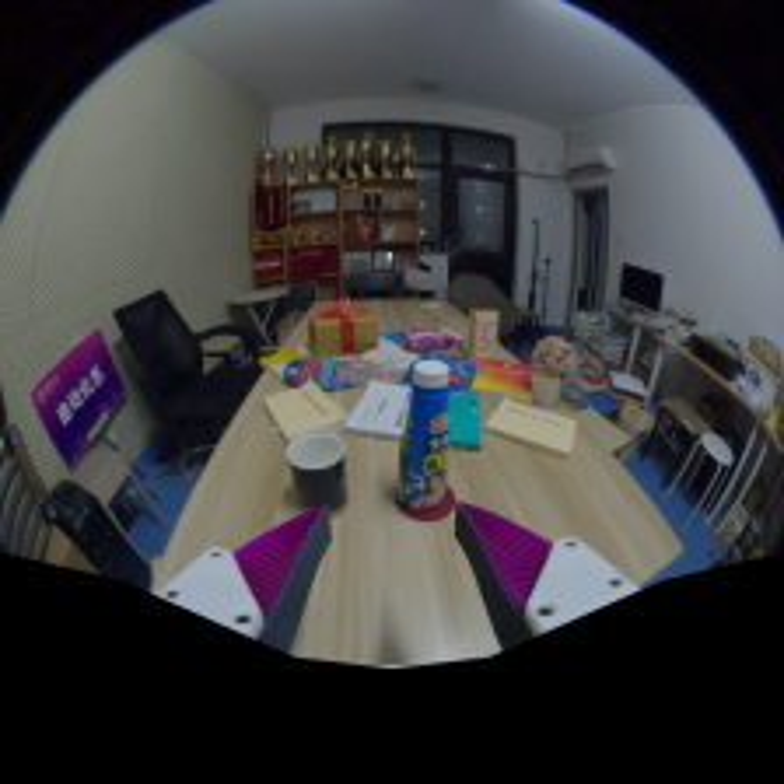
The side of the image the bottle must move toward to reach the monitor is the right.
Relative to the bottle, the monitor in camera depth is farther.
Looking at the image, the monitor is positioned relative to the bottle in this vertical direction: up.
